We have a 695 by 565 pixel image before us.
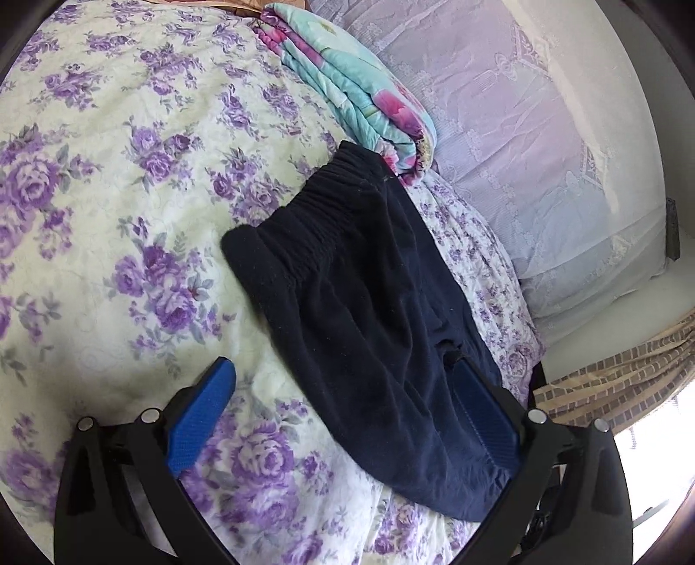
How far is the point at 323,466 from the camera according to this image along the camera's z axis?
0.376 feet

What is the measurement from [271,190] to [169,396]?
0.153 m

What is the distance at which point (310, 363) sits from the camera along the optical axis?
5.25 inches

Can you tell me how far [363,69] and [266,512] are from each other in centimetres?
53.2

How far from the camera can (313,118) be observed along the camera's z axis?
0.296 m

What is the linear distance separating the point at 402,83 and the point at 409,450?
83.1 centimetres

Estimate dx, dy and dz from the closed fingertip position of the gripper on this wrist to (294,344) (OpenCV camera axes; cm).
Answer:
(-2.4, -0.7, 0.1)

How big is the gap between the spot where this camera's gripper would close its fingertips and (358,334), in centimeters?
2.5

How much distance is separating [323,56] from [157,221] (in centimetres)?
41.5

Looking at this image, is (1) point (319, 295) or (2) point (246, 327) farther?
(1) point (319, 295)

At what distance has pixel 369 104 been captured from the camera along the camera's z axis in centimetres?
36.0

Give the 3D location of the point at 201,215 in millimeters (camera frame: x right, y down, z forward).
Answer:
(-74, -38, 125)

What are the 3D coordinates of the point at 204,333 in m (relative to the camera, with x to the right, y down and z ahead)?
(-0.059, 0.019, 0.104)

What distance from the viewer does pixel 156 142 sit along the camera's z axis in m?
0.109

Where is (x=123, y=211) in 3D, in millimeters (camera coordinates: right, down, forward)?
(-96, -34, 86)

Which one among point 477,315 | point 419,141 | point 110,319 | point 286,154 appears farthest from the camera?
point 477,315

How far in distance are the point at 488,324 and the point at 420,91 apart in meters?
0.739

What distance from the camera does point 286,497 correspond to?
0.296 feet

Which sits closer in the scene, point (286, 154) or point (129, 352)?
point (129, 352)

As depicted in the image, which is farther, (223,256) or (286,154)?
(286,154)

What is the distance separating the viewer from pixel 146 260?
9.1 centimetres

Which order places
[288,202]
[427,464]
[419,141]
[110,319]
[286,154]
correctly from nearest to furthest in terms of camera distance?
1. [110,319]
2. [427,464]
3. [288,202]
4. [286,154]
5. [419,141]

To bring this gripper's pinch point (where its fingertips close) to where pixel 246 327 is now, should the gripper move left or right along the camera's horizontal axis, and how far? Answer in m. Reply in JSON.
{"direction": "left", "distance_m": 0.046}

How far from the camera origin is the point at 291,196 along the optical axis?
20.0 centimetres

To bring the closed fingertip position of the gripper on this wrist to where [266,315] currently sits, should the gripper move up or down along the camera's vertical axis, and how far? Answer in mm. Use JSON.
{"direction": "up", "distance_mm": 21}

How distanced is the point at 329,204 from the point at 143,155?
0.136 meters

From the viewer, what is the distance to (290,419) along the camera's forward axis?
4.57 inches
